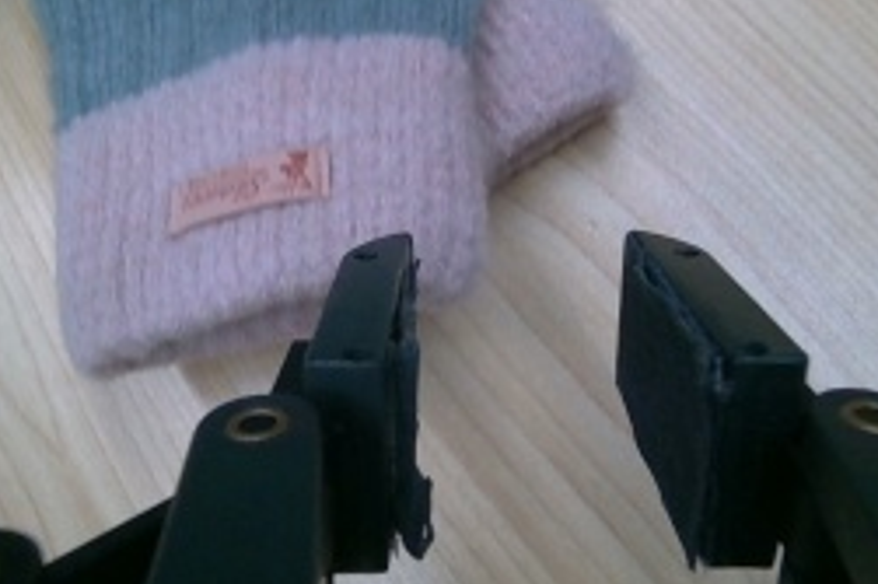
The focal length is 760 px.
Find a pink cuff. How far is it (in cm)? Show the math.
Location: (271, 190)
Edges: (56, 233), (479, 155)
Size in the image = √((479 − 56)² + (233 − 155)²) = 430 px
Real size ≈ 8.4 cm
Distance = focal length × real size / size in the image = 760 × 8.4 / 430 = 14.8 cm
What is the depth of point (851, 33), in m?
0.172
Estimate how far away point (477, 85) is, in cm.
15.5
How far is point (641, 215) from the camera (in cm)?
16.4
